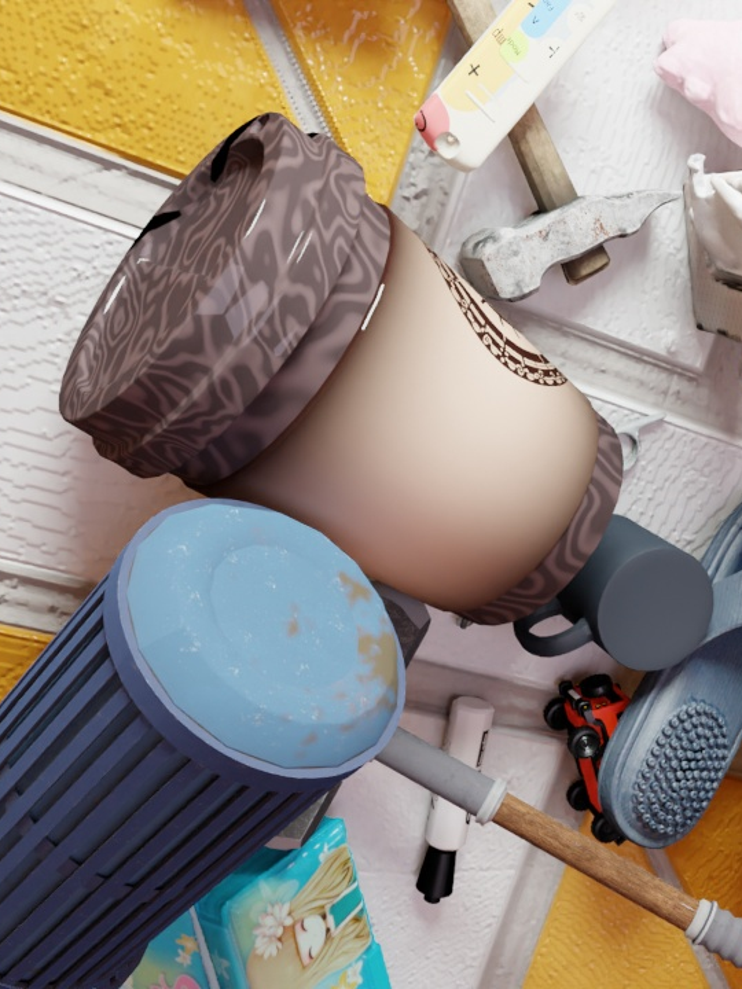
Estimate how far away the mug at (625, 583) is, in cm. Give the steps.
Edges: (649, 531), (535, 655)
Real span parallel to the image plane ≈ 9.6 cm
Span in the image = √((649 − 535)² + (655 − 531)²) = 168 px
Focal length ≈ 1260 px
Distance from the camera = focal length × real span / span in the image = 1260 × 9.6 / 168 = 72.0 cm
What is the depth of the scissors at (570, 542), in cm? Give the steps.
Edges: (645, 417), (495, 624)
Real span parallel to the image plane ≈ 14.8 cm
Span in the image = √((645 − 495)² + (624 − 417)²) = 256 px
Distance from the camera = focal length × real span / span in the image = 1260 × 14.8 / 256 = 72.8 cm
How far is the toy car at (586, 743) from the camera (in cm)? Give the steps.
Edges: (605, 673), (601, 841)
Real span parallel to the image plane ≈ 10.1 cm
Span in the image = √((605 − 601)² + (841 − 673)²) = 168 px
Distance from the camera = focal length × real span / span in the image = 1260 × 10.1 / 168 = 75.8 cm
